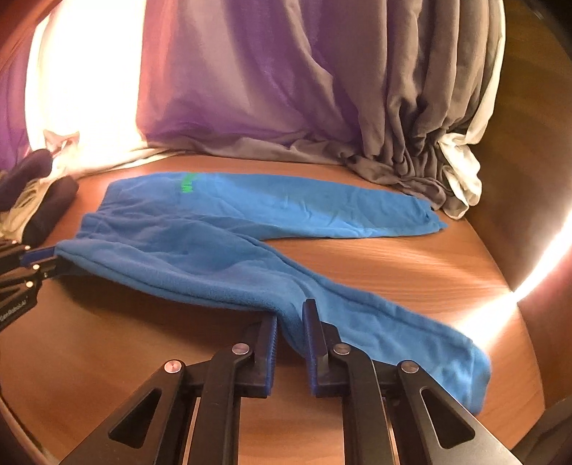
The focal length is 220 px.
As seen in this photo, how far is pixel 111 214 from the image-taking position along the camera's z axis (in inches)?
10.87

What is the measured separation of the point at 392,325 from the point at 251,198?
270 mm

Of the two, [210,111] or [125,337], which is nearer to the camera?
[125,337]

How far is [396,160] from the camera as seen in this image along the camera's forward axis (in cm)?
42.2

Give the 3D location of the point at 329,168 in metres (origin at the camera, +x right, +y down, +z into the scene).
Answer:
(0.097, -0.145, 0.480)

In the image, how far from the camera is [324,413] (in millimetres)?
141

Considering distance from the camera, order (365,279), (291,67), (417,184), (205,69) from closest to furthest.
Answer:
(365,279) → (205,69) → (291,67) → (417,184)

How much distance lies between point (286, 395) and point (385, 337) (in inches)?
4.35

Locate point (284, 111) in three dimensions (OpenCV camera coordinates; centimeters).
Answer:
(-0.4, -27.8, 45.5)

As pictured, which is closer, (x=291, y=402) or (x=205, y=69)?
(x=291, y=402)

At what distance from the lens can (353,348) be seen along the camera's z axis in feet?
0.24

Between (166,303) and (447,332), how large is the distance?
30.7 centimetres

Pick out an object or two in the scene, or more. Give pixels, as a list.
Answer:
- leg [222,271]

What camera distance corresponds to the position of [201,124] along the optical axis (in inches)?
17.12

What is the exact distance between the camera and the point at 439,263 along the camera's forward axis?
0.953ft

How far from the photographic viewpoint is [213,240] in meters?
0.24

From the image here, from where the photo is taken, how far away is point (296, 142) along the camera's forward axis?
48.2cm

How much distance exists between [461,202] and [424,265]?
22.9cm
